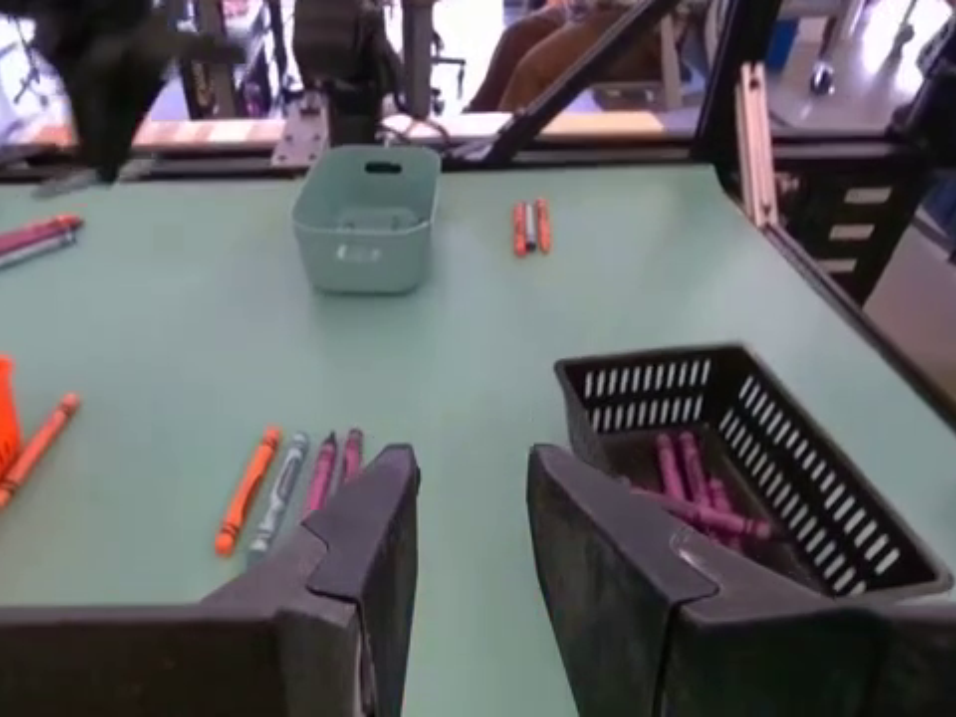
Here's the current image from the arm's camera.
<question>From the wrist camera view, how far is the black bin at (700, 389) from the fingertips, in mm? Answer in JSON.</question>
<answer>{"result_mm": 301}</answer>
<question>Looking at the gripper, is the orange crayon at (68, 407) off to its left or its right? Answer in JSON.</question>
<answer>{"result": "left"}</answer>
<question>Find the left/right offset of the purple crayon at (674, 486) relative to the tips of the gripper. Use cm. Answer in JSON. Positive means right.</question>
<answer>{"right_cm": 12.6}</answer>
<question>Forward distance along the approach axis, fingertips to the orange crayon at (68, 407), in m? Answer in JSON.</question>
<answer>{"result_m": 0.255}</answer>
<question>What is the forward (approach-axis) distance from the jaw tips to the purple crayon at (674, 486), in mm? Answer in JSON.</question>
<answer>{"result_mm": 198}</answer>
